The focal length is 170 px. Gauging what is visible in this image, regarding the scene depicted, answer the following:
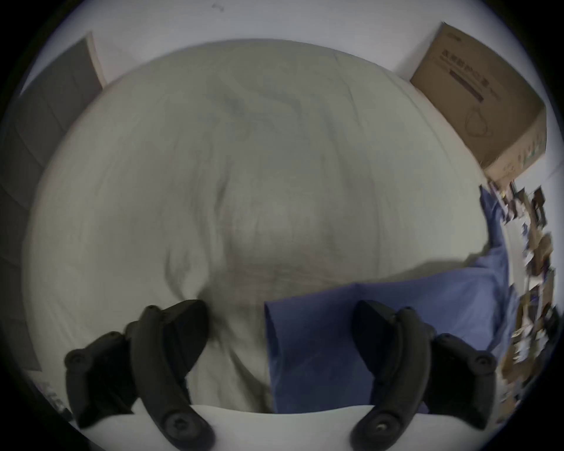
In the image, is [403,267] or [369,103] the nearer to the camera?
[403,267]

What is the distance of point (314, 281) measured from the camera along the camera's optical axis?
0.086 meters

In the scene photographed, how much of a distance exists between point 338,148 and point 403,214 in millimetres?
74

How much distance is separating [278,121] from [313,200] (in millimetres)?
79

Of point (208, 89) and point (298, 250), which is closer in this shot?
point (298, 250)

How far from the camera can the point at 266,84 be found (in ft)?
0.482

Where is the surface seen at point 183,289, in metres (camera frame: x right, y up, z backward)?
(-0.056, -0.036, -0.079)

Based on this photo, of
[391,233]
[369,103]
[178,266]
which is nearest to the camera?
[178,266]

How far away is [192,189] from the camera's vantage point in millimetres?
95

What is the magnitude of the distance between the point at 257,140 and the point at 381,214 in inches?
4.16

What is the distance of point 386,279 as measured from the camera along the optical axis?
3.56 inches

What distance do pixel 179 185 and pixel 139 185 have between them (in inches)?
1.52

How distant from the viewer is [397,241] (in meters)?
0.101

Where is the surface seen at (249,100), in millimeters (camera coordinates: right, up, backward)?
(-33, 124, -132)

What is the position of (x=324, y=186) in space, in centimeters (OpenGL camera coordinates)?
(2.8, 2.7, -10.7)

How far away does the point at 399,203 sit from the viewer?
11.2 cm

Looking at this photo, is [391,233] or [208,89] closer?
[391,233]

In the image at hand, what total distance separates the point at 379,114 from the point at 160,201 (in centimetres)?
25.3

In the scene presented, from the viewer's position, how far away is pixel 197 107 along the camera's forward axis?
0.123m

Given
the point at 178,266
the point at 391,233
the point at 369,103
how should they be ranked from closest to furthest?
1. the point at 178,266
2. the point at 391,233
3. the point at 369,103

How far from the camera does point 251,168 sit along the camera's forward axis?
105 mm

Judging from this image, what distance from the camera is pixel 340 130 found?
0.429 feet

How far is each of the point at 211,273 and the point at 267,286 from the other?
3.1 centimetres
